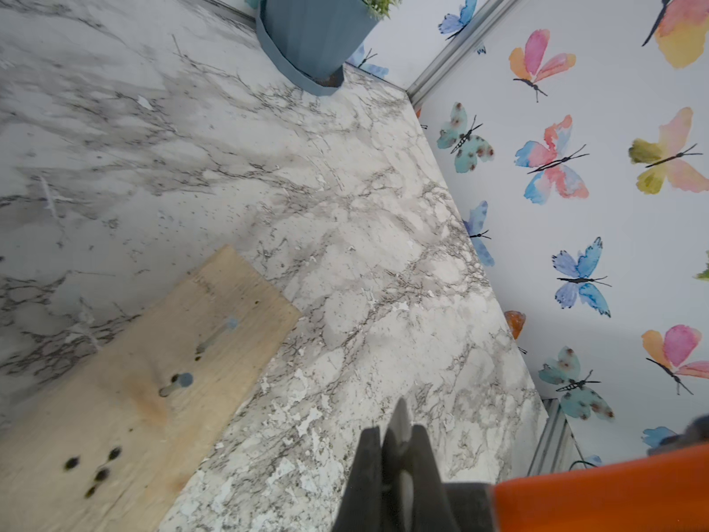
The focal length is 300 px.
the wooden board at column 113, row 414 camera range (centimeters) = 16.9
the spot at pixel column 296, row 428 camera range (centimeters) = 26.5
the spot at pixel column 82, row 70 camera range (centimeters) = 26.0
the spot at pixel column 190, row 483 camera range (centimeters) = 21.0
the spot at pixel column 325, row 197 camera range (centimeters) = 38.7
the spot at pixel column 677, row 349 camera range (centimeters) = 45.3
